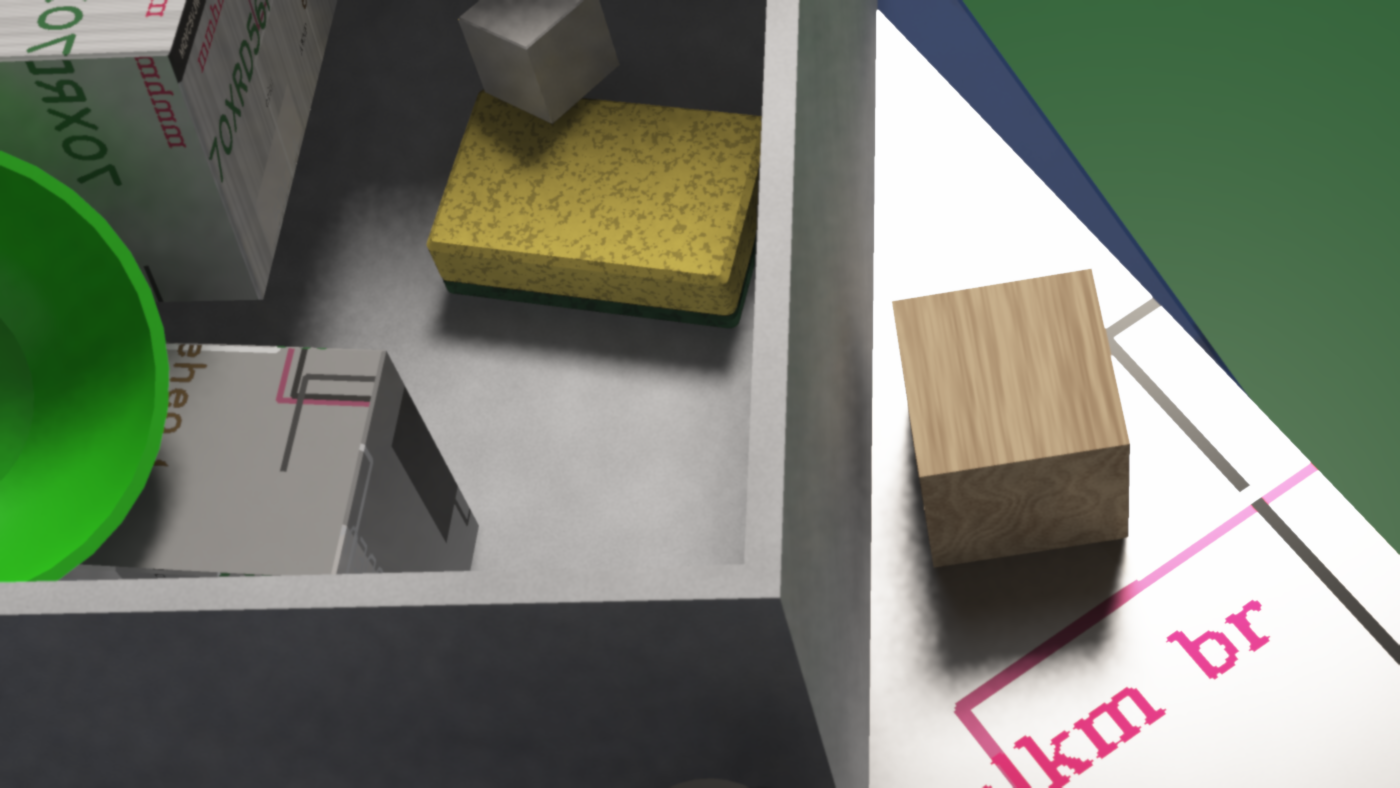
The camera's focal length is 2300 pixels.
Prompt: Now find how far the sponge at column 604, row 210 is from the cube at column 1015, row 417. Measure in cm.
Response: Around 13.8 centimeters.

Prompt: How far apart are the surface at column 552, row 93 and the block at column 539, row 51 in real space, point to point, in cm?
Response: Around 1.5 centimeters.

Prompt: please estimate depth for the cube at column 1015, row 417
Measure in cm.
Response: Around 54.7 centimeters.

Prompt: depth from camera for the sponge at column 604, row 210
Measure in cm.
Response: Around 62.3 centimeters.

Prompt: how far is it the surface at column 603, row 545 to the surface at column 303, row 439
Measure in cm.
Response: Around 10.7 centimeters.

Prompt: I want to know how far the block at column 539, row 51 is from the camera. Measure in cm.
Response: Around 61.8 centimeters.

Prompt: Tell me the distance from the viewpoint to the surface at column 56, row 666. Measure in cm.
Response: Around 44.4 centimeters.

